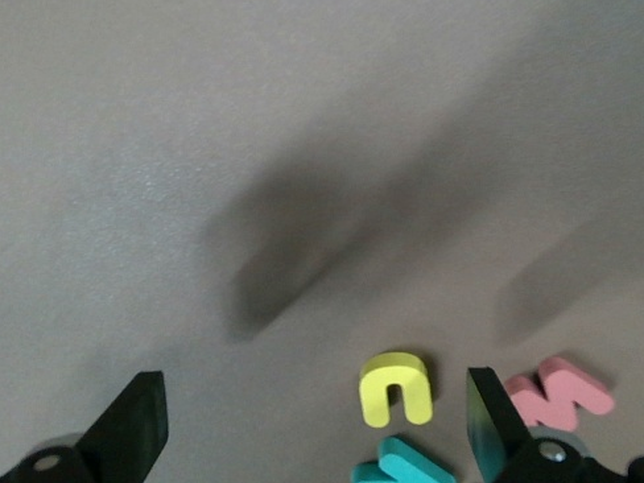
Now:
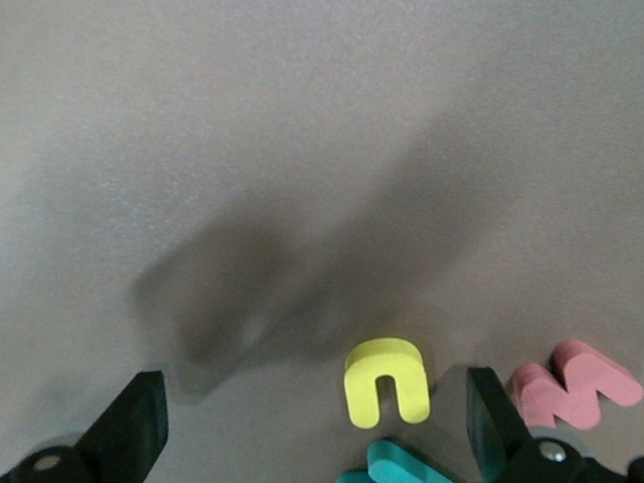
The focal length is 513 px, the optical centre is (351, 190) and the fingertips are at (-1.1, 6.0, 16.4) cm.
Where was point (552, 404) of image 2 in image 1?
[535, 411]
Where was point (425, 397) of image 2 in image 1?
[428, 403]
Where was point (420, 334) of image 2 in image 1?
[424, 349]
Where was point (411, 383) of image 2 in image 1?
[416, 391]
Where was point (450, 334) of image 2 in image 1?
[450, 350]
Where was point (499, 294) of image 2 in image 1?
[492, 318]
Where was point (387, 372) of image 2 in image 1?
[396, 381]
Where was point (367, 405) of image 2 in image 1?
[379, 408]
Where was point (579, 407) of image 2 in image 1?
[559, 414]
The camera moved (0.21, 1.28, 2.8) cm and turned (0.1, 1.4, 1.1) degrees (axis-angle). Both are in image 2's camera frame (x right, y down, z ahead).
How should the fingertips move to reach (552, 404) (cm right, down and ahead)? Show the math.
Match in image 1: (535, 411)
Lens distortion: small
Without the rotation = (535, 411) rotated by (-0.1, -1.4, -1.1) degrees = (525, 407)
Disparity in x = 525 - 552 = -27 px
Pixels from centre = 525 - 351 = 174 px
Depth = (focal length * move right - pixels from centre * move ahead) / disparity = (513 * 0.21 - 174 * 2.8) / (-27) = (107.73 - 487.2) / (-27) = -379.47 / (-27) = 14.1 cm
Right of the camera = (x - centre x) * depth / focal length = (552 - 351) * 14.1 / 513 = 5.5 cm
Down from the camera = (y - centre y) * depth / focal length = (404 - 190) * 14.1 / 513 = 5.9 cm
Offset = (right, down, depth) - fingertips = (5.5, 5.9, 14.1) - (-1.1, 6.0, 16.4) = (6.6, -0.1, -2.3) cm
If I closed now, would that point be between the fingertips? no
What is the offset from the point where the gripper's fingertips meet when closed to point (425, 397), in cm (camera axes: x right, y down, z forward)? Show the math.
Match in image 1: (428, 403)
Lens distortion: small
Without the rotation = (428, 403) rotated by (-0.1, -1.4, -1.1) degrees = (419, 402)
Disparity in x = 419 - 425 = -6 px, too small to triangulate
Estimated depth ~ 14.5 cm
Right of the camera = (x - centre x) * depth / focal length = (425 - 351) * 14.5 / 513 = 2.1 cm
Down from the camera = (y - centre y) * depth / focal length = (397 - 190) * 14.5 / 513 = 5.9 cm
Offset = (right, down, depth) - fingertips = (2.1, 5.9, 14.5) - (-1.1, 6.0, 16.4) = (3.2, -0.1, -1.9) cm
If I closed now, would that point be between the fingertips? maybe
